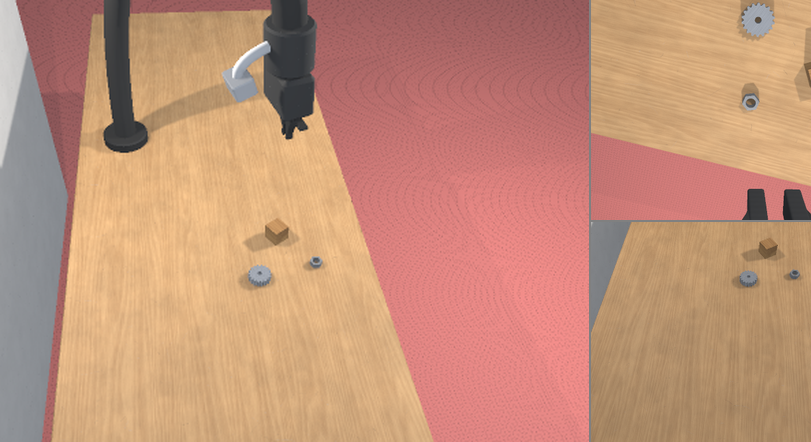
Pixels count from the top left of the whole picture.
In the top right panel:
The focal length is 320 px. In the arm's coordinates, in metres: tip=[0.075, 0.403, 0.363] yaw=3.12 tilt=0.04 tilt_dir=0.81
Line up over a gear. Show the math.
Gear: pixel (759, 25)
Going straight down, the gripper lands at: (753, 45)
Error right in the image ≈ 0.006 m
Error up in the image ≈ 0.026 m
Image right, in the arm's axes = (cos(yaw), sin(yaw)) = (cos(3.12), sin(3.12)) = (-1.000, 0.022)
Image up, in the arm's axes = (-sin(yaw), cos(yaw)) = (-0.022, -1.000)
Move = error right × image right + error up × image up = 0.006 × (-1.000, 0.022) + 0.026 × (-0.022, -1.000) = (-0.007, -0.026) m
Goal = tip + move = (0.075, 0.403) + (-0.007, -0.026) = (0.068, 0.377) m
Distance to move = √((-0.007)² + (-0.026)²) = 0.027 m
Lined up already (within 0.02 m)? 0.027 ≥ 0.02, so no
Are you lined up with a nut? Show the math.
Nut: pixel (751, 106)
Going straight down, the gripper lands at: (753, 45)
Error right in the image ≈ -0.001 m
Error up in the image ≈ -0.078 m
Image right, in the arm's axes = (cos(yaw), sin(yaw)) = (cos(3.12), sin(3.12)) = (-1.000, 0.022)
Image up, in the arm's axes = (-sin(yaw), cos(yaw)) = (-0.022, -1.000)
Move = error right × image right + error up × image up = -0.001 × (-1.000, 0.022) + (-0.078) × (-0.022, -1.000) = (0.003, 0.078) m
Goal = tip + move = (0.075, 0.403) + (0.003, 0.078) = (0.078, 0.481) m
Distance to move = √(0.003² + 0.078²) = 0.078 m
Lined up (within 0.02 m)? 0.078 ≥ 0.02, so no
